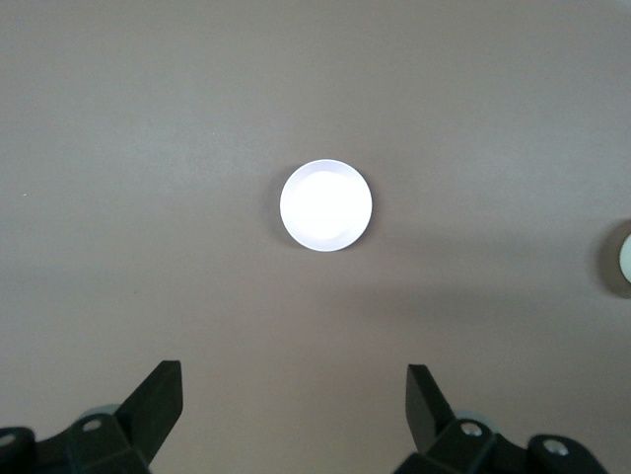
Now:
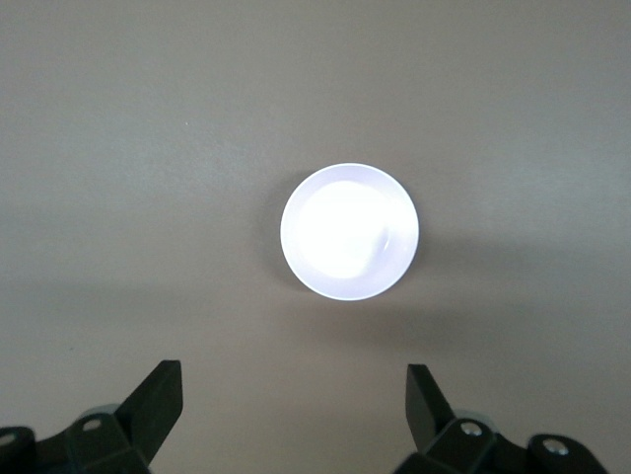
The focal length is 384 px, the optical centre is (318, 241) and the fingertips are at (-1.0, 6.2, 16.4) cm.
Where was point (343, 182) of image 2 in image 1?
[323, 172]
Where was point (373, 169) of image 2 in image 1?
[343, 164]
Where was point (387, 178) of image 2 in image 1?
[353, 171]
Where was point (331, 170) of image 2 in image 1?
[314, 164]
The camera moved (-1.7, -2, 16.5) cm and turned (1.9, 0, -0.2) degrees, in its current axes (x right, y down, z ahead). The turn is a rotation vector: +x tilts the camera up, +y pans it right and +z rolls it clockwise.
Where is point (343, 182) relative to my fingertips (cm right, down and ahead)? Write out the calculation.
In image 1: (323, 172)
Lens distortion: small
With the camera's turn undone = (323, 172) rotated by (-1.9, 0, 0.2) degrees = (323, 185)
Disparity in x = 323 - 343 = -20 px
Pixels from centre = 323 - 318 = 5 px
Depth = (focal length · move right - pixels from centre · move ahead) / disparity = (384 · (-1.7) - 5 · 16.5) / (-20) = (-652.8 - 82.5) / (-20) = -735.3 / (-20) = 36.8 cm
Right of the camera = (x - centre x) · depth / focal length = (343 - 318) · 36.8 / 384 = 2.4 cm
Down from the camera = (y - centre y) · depth / focal length = (182 - 241) · 36.8 / 384 = -5.7 cm
Offset = (right, down, depth) - fingertips = (2.4, -5.7, 36.8) - (-1.0, 6.2, 16.4) = (3.4, -11.9, 20.4) cm
Between the fingers? no
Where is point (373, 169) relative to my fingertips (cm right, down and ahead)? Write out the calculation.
In image 1: (343, 164)
Lens distortion: small
With the camera's turn undone = (343, 164) rotated by (-1.9, 0, 0.2) degrees = (343, 177)
Disparity in x = 343 - 373 = -30 px
Pixels from centre = 343 - 318 = 25 px
Depth = (focal length · move right - pixels from centre · move ahead) / disparity = (384 · (-1.7) - 25 · 16.5) / (-30) = (-652.8 - 412.5) / (-30) = -1065.3 / (-30) = 35.5 cm
Right of the camera = (x - centre x) · depth / focal length = (373 - 318) · 35.5 / 384 = 5.1 cm
Down from the camera = (y - centre y) · depth / focal length = (169 - 241) · 35.5 / 384 = -6.7 cm
Offset = (right, down, depth) - fingertips = (5.1, -6.7, 35.5) - (-1.0, 6.2, 16.4) = (6.1, -12.9, 19.1) cm
Between the fingers? no
